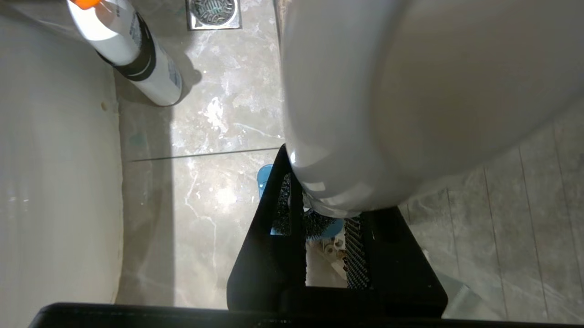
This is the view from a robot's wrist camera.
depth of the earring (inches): Earring not found.
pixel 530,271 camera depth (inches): 21.2
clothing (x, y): Clothing not found.
